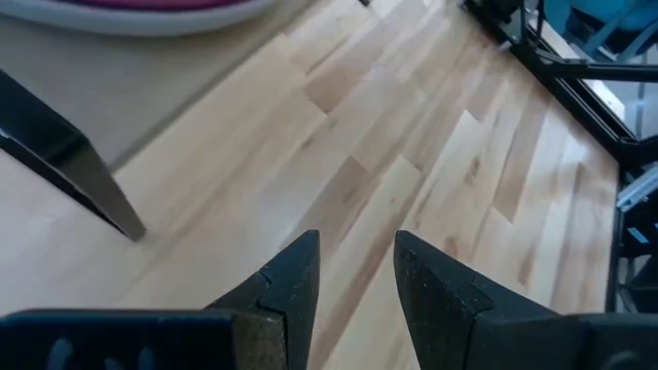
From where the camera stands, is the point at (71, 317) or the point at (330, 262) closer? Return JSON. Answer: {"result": "point at (71, 317)"}
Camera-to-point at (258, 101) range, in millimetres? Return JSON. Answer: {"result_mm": 324}
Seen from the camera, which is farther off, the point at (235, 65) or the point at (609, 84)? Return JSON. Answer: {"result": "point at (609, 84)"}
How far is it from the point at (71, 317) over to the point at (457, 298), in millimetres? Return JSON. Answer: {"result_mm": 61}
